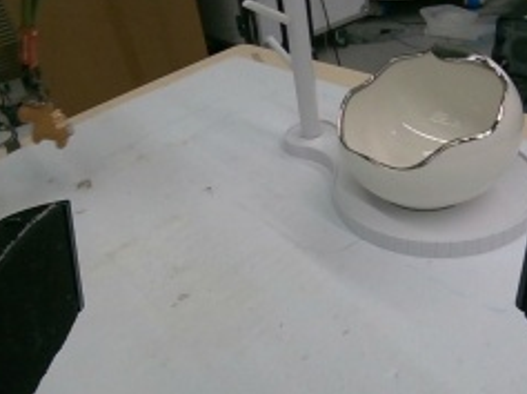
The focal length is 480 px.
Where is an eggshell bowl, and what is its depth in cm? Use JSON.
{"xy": [432, 119], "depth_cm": 40.0}
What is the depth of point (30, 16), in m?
0.41
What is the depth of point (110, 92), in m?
2.03
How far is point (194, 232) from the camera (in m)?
0.44
